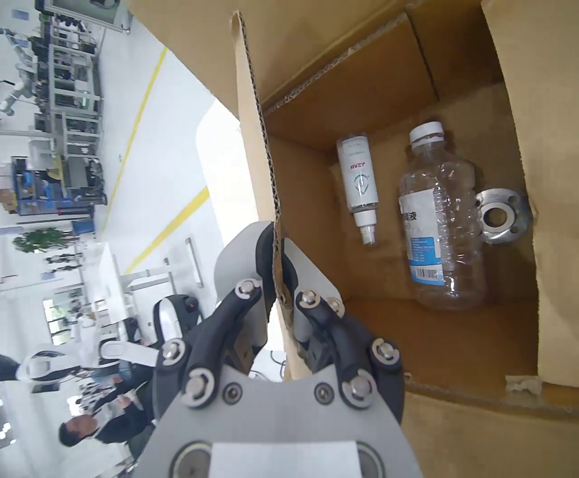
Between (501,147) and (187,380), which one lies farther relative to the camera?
(501,147)

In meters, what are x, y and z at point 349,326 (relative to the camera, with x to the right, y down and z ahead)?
(0.025, 0.031, 0.078)

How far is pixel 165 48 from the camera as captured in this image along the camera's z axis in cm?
181.1

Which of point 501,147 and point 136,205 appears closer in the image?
point 501,147

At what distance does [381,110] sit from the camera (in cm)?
20.3

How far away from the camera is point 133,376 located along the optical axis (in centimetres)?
180.6

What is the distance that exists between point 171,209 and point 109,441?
2023mm

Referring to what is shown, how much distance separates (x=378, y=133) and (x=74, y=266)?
645.1cm

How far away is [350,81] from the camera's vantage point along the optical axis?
16.7 cm

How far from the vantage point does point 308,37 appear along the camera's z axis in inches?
5.32

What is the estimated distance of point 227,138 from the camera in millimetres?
481

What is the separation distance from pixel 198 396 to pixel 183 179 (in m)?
2.127

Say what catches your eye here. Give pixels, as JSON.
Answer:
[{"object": "slim white spray bottle", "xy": [359, 181]}, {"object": "ribbed clear plastic bottle", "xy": [438, 236]}, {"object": "dull metal flange", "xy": [500, 216]}]

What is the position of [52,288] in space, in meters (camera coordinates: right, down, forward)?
(-4.894, 1.015, 4.292)

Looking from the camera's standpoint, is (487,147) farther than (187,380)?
Yes

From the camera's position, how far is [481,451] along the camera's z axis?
0.106 metres

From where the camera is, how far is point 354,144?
0.781ft

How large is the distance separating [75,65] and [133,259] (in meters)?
3.438
